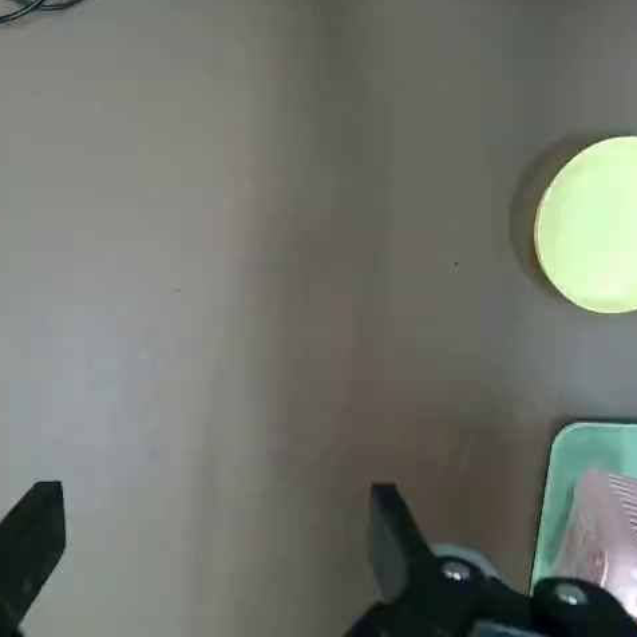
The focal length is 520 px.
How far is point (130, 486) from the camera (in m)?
0.575
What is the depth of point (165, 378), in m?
0.561
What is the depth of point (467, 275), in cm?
56.7
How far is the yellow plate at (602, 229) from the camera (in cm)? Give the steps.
Actual size ≈ 18.3 cm
Opposite edges: (603, 141), (603, 312)
Apparent size = 312 − 141 = 171 px
Distance from the camera = focal length × actual size / apparent size = 520 × 18.3 / 171 = 55.6 cm
